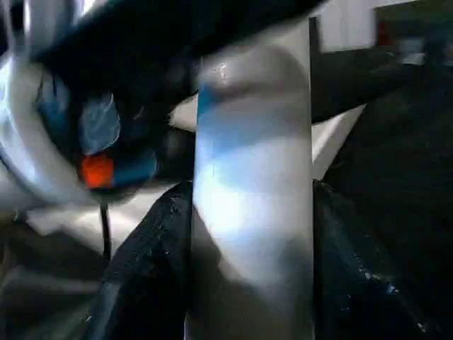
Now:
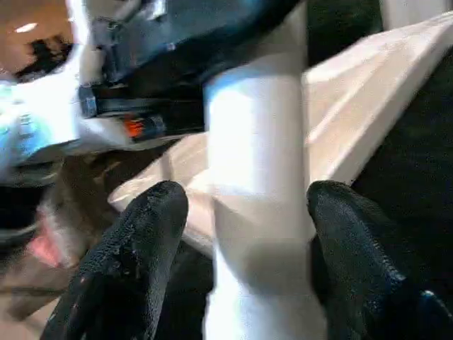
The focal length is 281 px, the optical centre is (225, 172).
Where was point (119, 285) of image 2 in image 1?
on the gripper
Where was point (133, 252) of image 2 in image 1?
on the gripper
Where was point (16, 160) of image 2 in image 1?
out of view
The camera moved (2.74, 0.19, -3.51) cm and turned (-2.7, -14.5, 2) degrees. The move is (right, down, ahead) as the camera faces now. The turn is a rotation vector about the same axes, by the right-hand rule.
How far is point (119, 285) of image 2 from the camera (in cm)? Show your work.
Same point in image 1: it moves with the camera, so can't triangulate
Depth ≈ 6.0 cm
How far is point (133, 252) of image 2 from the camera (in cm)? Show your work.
Same point in image 1: it moves with the camera, so can't triangulate
Depth ≈ 6.6 cm
